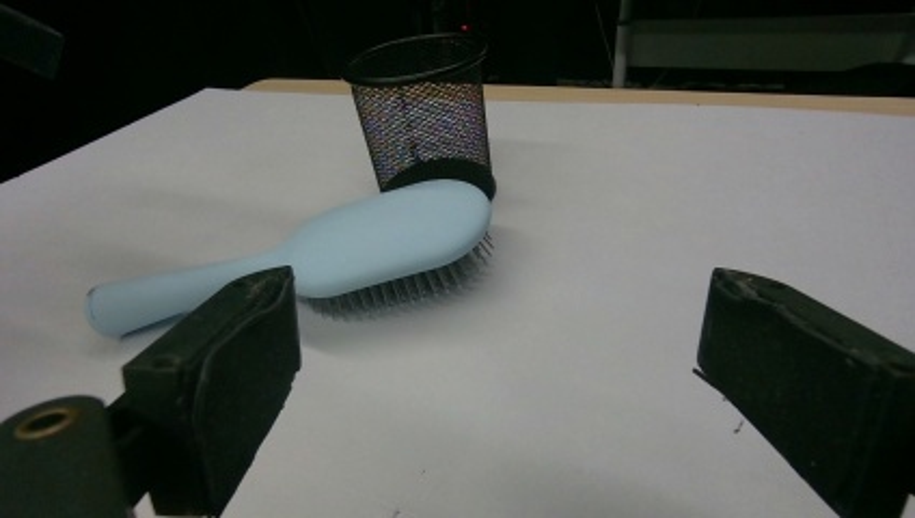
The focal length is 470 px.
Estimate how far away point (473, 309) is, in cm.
24.8
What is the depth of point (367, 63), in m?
0.303
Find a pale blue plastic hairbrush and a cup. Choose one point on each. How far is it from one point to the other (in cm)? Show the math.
Pale blue plastic hairbrush: at (391, 247), depth ≈ 23.1 cm
Cup: at (415, 78), depth ≈ 25.0 cm
Difference across the image ≈ 9.1 cm
Depth difference = 25.0 − 23.1 = 1.9 cm
Total distance = √(difference across the image² + depth difference²) = √(9.1² + 1.9²) = 9.3 cm
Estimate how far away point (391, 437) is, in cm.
19.7
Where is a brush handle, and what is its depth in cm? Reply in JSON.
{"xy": [132, 303], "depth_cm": 24.8}
